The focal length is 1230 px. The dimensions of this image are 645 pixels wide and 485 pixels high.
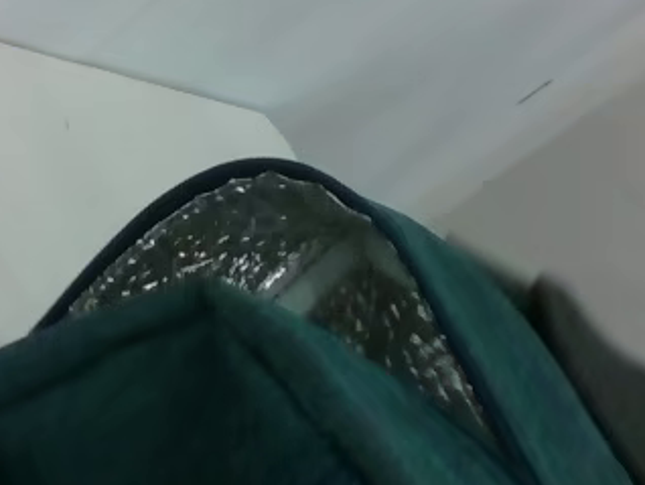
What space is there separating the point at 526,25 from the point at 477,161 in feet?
1.313

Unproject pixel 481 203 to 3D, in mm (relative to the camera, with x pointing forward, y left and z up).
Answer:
(1586, -199, 48)

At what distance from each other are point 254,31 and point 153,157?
0.121 m

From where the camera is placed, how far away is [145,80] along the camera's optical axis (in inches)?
28.39

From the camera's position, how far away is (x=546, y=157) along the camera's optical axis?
1.561 metres

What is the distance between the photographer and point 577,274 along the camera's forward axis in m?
1.560

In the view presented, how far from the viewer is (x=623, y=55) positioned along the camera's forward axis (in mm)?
1358

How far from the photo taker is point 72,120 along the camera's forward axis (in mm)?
610

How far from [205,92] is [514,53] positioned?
1.322 ft

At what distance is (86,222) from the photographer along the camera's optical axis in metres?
0.561

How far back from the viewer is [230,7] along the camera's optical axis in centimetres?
69.7

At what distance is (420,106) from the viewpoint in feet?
3.590

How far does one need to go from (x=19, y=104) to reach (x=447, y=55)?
19.83 inches

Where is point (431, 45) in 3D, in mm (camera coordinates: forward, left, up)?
(961, -82, 150)

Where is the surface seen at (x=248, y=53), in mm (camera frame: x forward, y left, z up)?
(774, 46, 118)

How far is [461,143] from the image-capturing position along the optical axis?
4.290ft

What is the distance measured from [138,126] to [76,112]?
63mm

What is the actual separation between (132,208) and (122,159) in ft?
0.117
